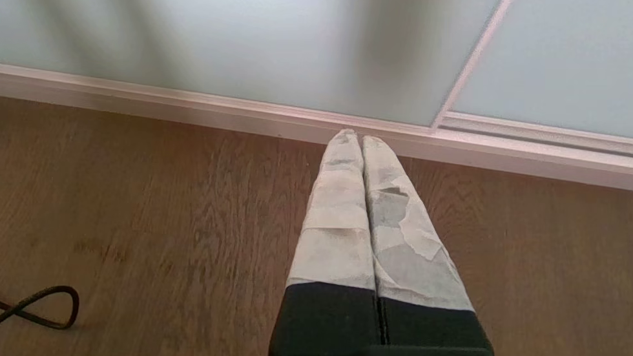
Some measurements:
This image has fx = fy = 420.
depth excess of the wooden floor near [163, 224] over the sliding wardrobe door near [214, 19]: 15.8 centimetres
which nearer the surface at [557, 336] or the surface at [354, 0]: the surface at [354, 0]
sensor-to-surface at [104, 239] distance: 69.2 centimetres
